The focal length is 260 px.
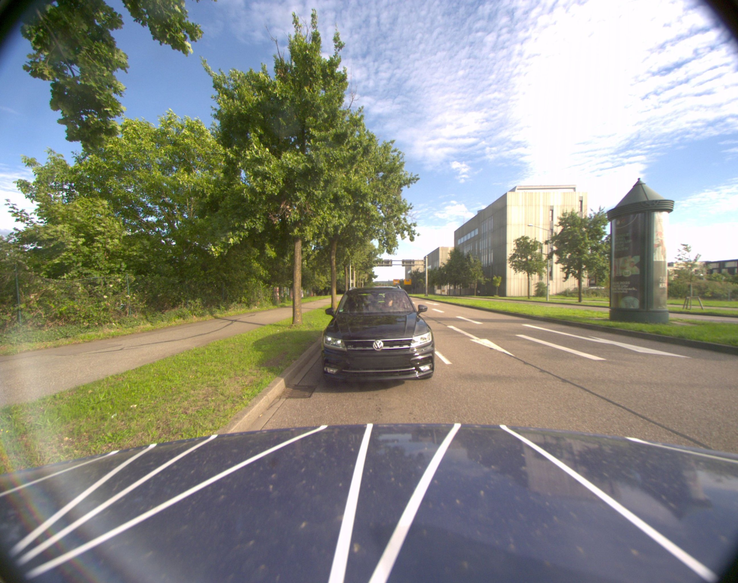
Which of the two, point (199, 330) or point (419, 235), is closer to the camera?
point (199, 330)

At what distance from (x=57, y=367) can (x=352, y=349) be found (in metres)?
6.12

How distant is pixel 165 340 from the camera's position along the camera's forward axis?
26.4ft

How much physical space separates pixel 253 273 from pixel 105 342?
971cm

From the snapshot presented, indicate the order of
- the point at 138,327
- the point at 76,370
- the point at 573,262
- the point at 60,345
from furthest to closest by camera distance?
the point at 573,262 > the point at 138,327 > the point at 60,345 > the point at 76,370

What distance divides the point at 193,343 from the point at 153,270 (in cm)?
670

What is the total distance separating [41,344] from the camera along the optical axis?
244 inches

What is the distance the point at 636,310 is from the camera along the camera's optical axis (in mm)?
9337

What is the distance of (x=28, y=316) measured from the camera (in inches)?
241

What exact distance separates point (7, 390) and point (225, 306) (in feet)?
34.1

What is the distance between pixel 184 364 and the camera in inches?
220

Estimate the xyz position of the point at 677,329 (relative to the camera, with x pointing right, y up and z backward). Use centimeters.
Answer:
(1015, -115, -857)

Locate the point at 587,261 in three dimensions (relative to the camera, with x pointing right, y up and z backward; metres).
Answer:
(22.63, 3.47, -27.00)

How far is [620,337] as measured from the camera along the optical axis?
7.95 metres

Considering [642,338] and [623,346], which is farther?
[642,338]

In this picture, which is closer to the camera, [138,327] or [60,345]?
[60,345]

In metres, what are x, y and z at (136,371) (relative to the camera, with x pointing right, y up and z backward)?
(-4.65, -1.52, -5.16)

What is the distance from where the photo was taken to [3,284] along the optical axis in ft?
19.1

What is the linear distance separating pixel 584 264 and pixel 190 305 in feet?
115

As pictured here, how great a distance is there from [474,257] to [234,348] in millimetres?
70416

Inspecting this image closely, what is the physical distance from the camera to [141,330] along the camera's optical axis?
890 centimetres

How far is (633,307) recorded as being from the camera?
9.41 metres

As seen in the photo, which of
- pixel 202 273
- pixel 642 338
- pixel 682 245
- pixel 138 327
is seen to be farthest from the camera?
pixel 682 245
